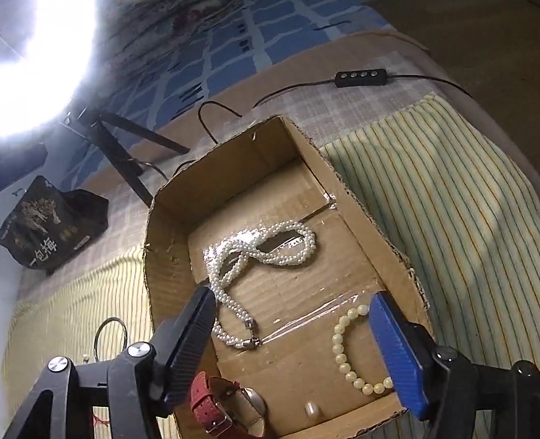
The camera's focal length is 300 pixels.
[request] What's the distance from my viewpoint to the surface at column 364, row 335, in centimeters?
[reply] Approx. 19.2cm
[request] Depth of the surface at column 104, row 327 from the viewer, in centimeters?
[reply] Approx. 32.9cm
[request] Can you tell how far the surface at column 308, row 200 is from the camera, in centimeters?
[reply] Approx. 27.5cm
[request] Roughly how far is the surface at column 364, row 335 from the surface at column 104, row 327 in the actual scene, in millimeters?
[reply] Approx. 323mm
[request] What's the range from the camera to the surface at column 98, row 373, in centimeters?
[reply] Approx. 6.8cm
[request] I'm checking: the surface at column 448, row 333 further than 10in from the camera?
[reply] No
